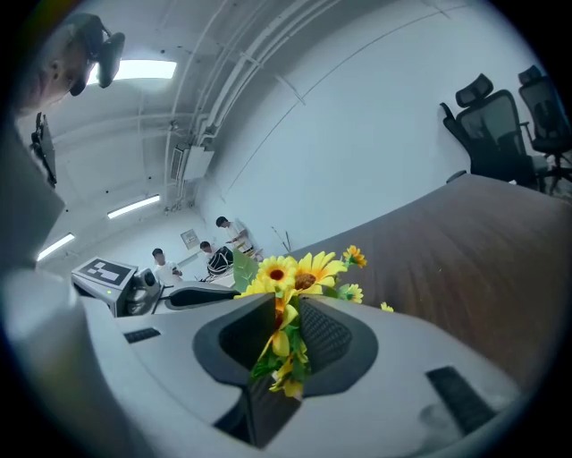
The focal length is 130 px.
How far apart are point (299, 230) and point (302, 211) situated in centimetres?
32.4

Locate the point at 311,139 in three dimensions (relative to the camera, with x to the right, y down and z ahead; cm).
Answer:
(28.9, -104.1, 144.8)

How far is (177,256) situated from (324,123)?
14.764 feet

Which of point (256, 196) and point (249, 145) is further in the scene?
point (256, 196)

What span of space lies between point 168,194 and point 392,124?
4562 millimetres

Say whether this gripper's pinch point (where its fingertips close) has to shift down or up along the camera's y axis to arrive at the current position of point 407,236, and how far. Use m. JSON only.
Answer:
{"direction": "up", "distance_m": 0.028}

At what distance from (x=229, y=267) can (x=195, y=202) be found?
3.38 m

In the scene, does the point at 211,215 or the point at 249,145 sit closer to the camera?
the point at 249,145

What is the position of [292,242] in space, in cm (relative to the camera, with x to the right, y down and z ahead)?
(9.0, 27.9, 229.2)

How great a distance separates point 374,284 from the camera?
8.78 inches

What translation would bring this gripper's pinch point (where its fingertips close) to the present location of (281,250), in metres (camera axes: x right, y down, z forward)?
(-0.114, 0.394, 2.435)

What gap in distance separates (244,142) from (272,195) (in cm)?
102.0

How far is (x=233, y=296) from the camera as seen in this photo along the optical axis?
15.7 centimetres

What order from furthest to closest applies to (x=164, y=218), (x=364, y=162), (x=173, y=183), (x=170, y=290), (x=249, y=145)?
(x=164, y=218) > (x=173, y=183) > (x=249, y=145) > (x=364, y=162) > (x=170, y=290)

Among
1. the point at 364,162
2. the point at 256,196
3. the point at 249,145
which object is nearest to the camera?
the point at 364,162

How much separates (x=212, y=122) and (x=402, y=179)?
249.5cm

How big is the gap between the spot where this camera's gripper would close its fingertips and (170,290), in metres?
0.16

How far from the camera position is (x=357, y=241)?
428 mm

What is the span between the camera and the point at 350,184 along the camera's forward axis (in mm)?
1432

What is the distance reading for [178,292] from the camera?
5.40 inches

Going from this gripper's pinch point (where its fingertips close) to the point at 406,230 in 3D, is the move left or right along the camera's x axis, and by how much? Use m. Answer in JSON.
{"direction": "right", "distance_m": 0.326}

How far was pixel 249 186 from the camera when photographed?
2.31 metres

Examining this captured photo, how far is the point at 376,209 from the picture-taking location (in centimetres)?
137.2

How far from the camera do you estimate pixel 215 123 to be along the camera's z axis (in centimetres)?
155.7

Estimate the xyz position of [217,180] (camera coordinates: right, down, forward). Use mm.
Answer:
(-1591, -1056, 2789)

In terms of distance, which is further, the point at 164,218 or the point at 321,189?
the point at 164,218

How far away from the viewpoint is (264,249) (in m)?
2.82
